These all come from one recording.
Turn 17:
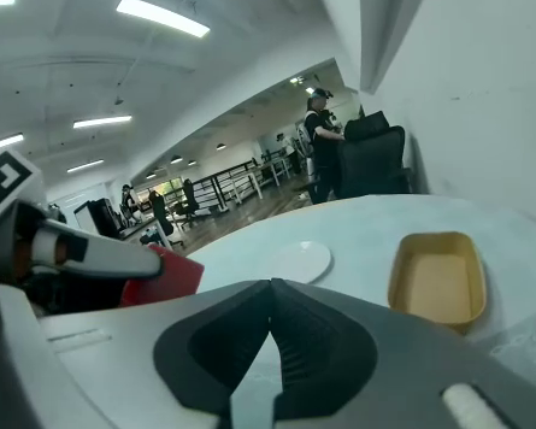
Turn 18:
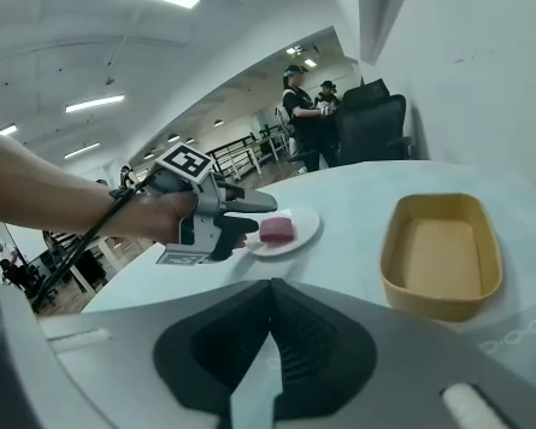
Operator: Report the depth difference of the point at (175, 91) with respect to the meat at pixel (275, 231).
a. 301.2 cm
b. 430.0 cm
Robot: a. 301.2 cm
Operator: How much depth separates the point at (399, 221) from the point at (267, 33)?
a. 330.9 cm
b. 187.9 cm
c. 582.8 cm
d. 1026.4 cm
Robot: b. 187.9 cm
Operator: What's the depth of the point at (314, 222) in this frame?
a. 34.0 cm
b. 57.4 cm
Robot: a. 34.0 cm
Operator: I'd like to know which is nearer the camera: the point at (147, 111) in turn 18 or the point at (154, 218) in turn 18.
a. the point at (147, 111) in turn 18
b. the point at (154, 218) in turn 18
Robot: b. the point at (154, 218) in turn 18
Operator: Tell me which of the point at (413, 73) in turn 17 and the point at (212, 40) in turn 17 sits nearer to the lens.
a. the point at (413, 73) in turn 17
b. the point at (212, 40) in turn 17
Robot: a. the point at (413, 73) in turn 17
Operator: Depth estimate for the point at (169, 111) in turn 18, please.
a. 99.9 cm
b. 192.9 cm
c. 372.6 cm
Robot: c. 372.6 cm
